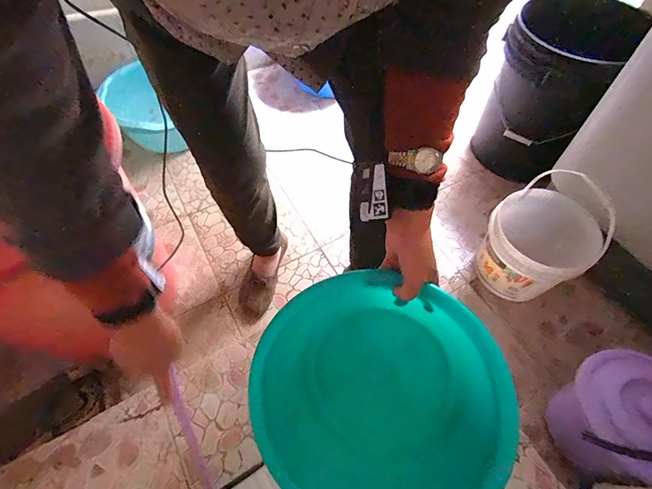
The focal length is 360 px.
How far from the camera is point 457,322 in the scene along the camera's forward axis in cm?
49.4

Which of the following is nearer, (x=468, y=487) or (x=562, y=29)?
(x=468, y=487)

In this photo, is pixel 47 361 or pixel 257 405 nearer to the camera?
pixel 257 405

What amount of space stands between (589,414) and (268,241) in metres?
0.753

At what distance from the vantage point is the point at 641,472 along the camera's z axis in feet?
2.005

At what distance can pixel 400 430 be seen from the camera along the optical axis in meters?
0.536

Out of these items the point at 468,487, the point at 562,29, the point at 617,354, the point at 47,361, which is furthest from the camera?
the point at 562,29

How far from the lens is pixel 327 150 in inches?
58.02

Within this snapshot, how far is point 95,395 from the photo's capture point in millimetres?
866

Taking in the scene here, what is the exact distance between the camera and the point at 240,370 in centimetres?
79.4

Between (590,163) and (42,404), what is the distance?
136.4 cm

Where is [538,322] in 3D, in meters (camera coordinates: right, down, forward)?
(0.606, 0.222, 1.018)

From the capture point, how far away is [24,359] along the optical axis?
2.673 ft

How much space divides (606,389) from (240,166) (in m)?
0.796

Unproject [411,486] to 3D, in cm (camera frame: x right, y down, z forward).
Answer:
(11.6, 32.6, 47.9)

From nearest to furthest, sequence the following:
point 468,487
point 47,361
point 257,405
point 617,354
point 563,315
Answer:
point 468,487
point 257,405
point 617,354
point 47,361
point 563,315

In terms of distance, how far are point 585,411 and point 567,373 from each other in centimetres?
24.6

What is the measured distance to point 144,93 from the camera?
3.920 feet

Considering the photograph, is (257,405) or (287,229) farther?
(287,229)

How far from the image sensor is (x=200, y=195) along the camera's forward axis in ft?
3.932

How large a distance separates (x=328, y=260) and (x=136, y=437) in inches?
24.43

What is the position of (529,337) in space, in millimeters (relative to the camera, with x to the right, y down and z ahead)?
(576, 262, 1009)

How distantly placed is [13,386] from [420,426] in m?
0.877
